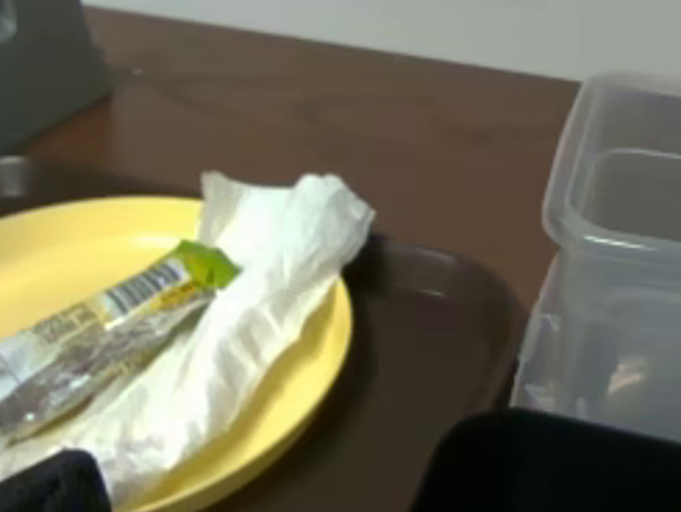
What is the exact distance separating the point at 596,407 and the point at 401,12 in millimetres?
392

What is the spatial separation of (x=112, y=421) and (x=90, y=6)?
46.5 centimetres

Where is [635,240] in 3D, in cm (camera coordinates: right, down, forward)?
(8.5, -0.4, 25.2)

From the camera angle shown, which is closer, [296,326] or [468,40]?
[296,326]

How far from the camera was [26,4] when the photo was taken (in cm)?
51.1

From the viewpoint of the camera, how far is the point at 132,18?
694 millimetres

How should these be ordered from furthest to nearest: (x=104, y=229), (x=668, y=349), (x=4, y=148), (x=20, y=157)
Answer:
(x=4, y=148) > (x=20, y=157) > (x=104, y=229) > (x=668, y=349)

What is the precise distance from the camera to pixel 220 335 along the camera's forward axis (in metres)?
0.340

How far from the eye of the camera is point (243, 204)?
0.407 meters

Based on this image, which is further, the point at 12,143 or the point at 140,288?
the point at 12,143

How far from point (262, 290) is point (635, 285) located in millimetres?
151

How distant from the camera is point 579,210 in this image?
0.288m

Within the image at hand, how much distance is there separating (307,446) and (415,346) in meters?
0.066

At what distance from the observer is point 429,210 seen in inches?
18.38

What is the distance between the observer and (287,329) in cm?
35.2

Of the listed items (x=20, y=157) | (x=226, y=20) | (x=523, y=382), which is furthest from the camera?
(x=226, y=20)

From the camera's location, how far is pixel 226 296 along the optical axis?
35.5 cm

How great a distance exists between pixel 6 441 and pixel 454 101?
34.2cm

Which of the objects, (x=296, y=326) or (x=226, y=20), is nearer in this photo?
(x=296, y=326)

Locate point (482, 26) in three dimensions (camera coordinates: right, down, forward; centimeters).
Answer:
(9.7, -15.7, 60.5)

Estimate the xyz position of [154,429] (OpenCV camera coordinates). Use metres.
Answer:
(-0.056, 0.055, 0.309)

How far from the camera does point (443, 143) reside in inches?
20.69

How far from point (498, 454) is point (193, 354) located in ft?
0.377
